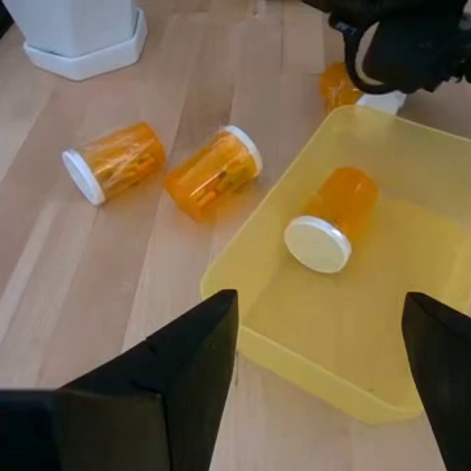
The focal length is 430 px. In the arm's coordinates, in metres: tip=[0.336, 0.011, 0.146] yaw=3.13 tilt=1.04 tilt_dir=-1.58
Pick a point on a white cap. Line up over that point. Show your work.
White cap: at (319, 246)
Where the gripper would land: (307, 458)
Error right in the picture ~ 0.013 m
Error up in the picture ~ 0.120 m
Picture right, in the arm's axes = (cos(yaw), sin(yaw)) = (cos(3.13), sin(3.13)) = (-1.000, 0.012)
Picture up, in the arm's axes = (-sin(yaw), cos(yaw)) = (-0.012, -1.000)
Move = error right * picture right + error up * picture up = 0.013 * (-1.000, 0.012) + 0.120 * (-0.012, -1.000) = (-0.014, -0.120) m
Target = tip + move = (0.336, 0.011) + (-0.014, -0.120) = (0.322, -0.109) m
Length of the move = sqrt((-0.014)**2 + (-0.120)**2) = 0.121 m
Lined up already (within 0.02 m)? 0.121 >= 0.02, so no
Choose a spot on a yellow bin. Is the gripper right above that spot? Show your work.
Yellow bin: at (319, 319)
Where the gripper would land: (307, 458)
Error right in the picture ~ 0.011 m
Error up in the picture ~ 0.082 m
Picture right, in the arm's axes = (cos(yaw), sin(yaw)) = (cos(3.13), sin(3.13)) = (-1.000, 0.012)
Picture up, in the arm's axes = (-sin(yaw), cos(yaw)) = (-0.012, -1.000)
Move = error right * picture right + error up * picture up = 0.011 * (-1.000, 0.012) + 0.082 * (-0.012, -1.000) = (-0.012, -0.082) m
Target = tip + move = (0.336, 0.011) + (-0.012, -0.082) = (0.324, -0.071) m
Length of the move = sqrt((-0.012)**2 + (-0.082)**2) = 0.083 m
Lined up (within 0.02 m)? 0.083 >= 0.02, so no
